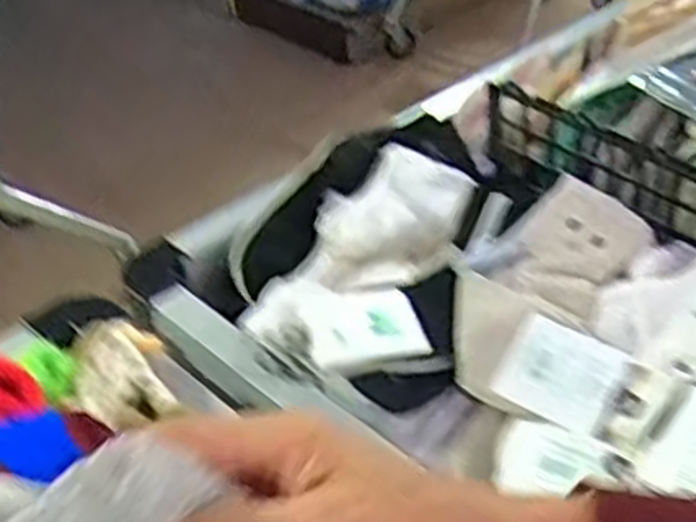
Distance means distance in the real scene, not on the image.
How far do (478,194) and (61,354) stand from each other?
349mm

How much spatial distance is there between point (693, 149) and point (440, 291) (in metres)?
0.244

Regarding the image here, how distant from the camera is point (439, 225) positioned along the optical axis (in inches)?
31.44

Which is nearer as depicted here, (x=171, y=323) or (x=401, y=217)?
(x=171, y=323)

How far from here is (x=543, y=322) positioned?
0.633 meters

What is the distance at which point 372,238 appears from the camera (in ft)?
2.511

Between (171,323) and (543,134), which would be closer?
(171,323)

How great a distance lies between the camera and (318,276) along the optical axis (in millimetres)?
747

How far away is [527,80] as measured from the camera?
90.4cm

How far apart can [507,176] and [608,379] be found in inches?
12.22

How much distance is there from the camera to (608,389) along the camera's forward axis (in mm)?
606

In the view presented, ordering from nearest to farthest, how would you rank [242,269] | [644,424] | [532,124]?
[644,424], [242,269], [532,124]

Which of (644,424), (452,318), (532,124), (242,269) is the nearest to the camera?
(644,424)

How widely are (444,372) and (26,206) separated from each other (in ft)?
4.516

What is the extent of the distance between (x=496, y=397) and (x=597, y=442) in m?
0.070

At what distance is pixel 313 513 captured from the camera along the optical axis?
0.279 m

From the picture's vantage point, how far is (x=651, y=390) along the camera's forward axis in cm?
60.0

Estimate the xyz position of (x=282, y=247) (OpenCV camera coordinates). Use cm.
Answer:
(-5.3, -1.1, 77.5)

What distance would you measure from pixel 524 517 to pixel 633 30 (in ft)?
2.649

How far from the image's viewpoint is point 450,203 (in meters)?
0.796

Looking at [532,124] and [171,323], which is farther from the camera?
[532,124]

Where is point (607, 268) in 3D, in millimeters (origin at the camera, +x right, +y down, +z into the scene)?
(186, 5, 673)

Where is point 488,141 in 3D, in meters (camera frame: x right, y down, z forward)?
(0.131, -0.112, 0.881)
